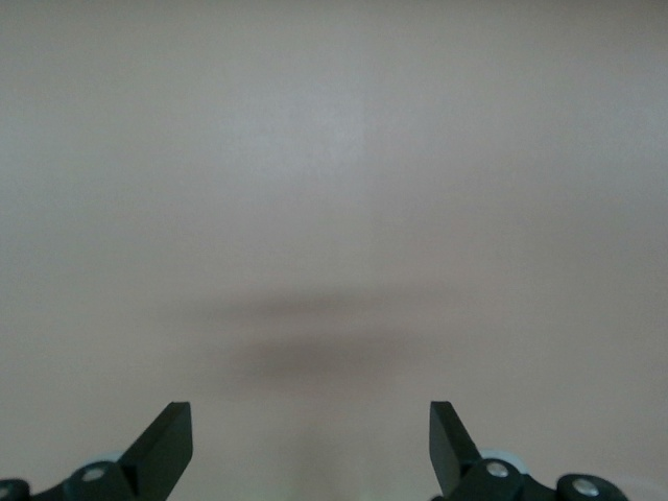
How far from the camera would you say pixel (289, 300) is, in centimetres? Approx. 61.8 centimetres.
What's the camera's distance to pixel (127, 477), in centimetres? Approx. 10.9 centimetres.
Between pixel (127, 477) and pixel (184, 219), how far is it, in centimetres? Approx. 52.5 centimetres.
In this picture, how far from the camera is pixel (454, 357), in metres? Approx. 0.642 metres.
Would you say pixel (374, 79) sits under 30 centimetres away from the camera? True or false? False.
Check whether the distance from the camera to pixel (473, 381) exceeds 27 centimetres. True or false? True.
